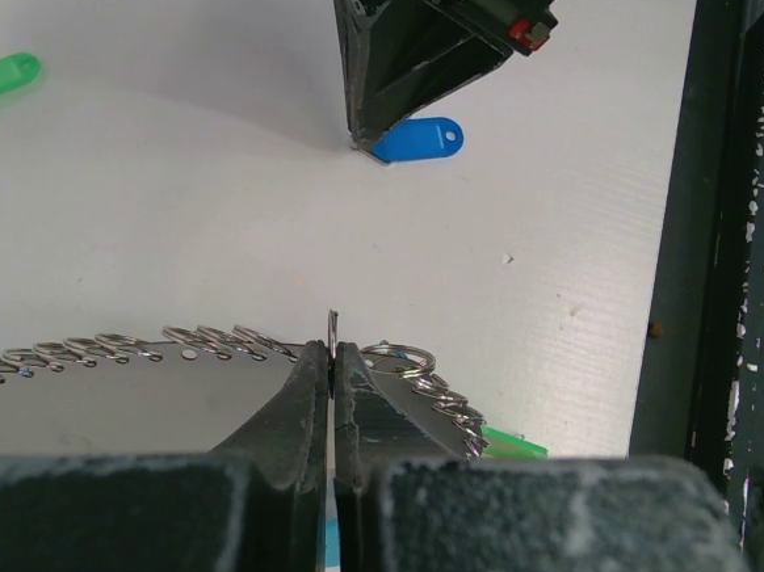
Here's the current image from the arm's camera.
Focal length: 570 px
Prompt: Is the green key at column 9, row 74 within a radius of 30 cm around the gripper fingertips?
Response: Yep

